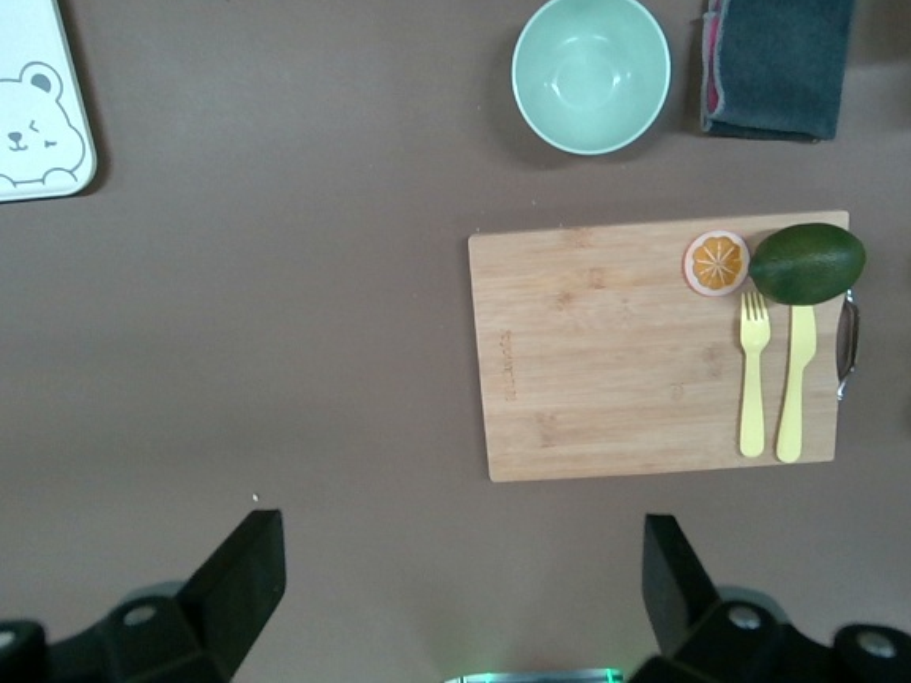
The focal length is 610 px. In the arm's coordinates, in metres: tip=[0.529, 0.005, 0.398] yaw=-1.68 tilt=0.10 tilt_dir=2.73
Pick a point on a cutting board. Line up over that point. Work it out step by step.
Cutting board: pixel (609, 366)
Spot straight below the gripper: (506, 279)
Gap right in the picture ~ 0.093 m
Gap up in the picture ~ -0.080 m
Picture right, in the arm's axes = (cos(yaw), sin(yaw)) = (cos(-1.68), sin(-1.68)) = (-0.109, -0.994)
Picture up, in the arm's axes = (-sin(yaw), cos(yaw)) = (0.994, -0.109)
Move = gap right * picture right + gap up * picture up = 0.093 * (-0.109, -0.994) + (-0.080) * (0.994, -0.109) = (-0.090, -0.084) m
New position = tip + move = (0.529, 0.005) + (-0.090, -0.084) = (0.439, -0.079) m
Distance to move = sqrt((-0.090)**2 + (-0.084)**2) = 0.123 m
Lined up already (within 0.02 m)? 0.123 >= 0.02, so no
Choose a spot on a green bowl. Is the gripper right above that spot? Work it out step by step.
Green bowl: pixel (592, 59)
Spot straight below the gripper: (506, 279)
Gap right in the picture ~ 0.071 m
Gap up in the picture ~ 0.183 m
Picture right, in the arm's axes = (cos(yaw), sin(yaw)) = (cos(-1.68), sin(-1.68)) = (-0.109, -0.994)
Picture up, in the arm's axes = (-sin(yaw), cos(yaw)) = (0.994, -0.109)
Move = gap right * picture right + gap up * picture up = 0.071 * (-0.109, -0.994) + 0.183 * (0.994, -0.109) = (0.174, -0.091) m
New position = tip + move = (0.529, 0.005) + (0.174, -0.091) = (0.703, -0.086) m
Distance to move = sqrt(0.174**2 + (-0.091)**2) = 0.196 m
Lined up (within 0.02 m)? 0.196 >= 0.02, so no
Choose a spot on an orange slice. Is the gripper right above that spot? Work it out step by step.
Orange slice: pixel (715, 263)
Spot straight below the gripper: (506, 279)
Gap right in the picture ~ 0.181 m
Gap up in the picture ~ 0.015 m
Picture right, in the arm's axes = (cos(yaw), sin(yaw)) = (cos(-1.68), sin(-1.68)) = (-0.109, -0.994)
Picture up, in the arm's axes = (-sin(yaw), cos(yaw)) = (0.994, -0.109)
Move = gap right * picture right + gap up * picture up = 0.181 * (-0.109, -0.994) + 0.015 * (0.994, -0.109) = (-0.005, -0.182) m
New position = tip + move = (0.529, 0.005) + (-0.005, -0.182) = (0.524, -0.177) m
Distance to move = sqrt((-0.005)**2 + (-0.182)**2) = 0.182 m
Lined up (within 0.02 m)? 0.182 >= 0.02, so no
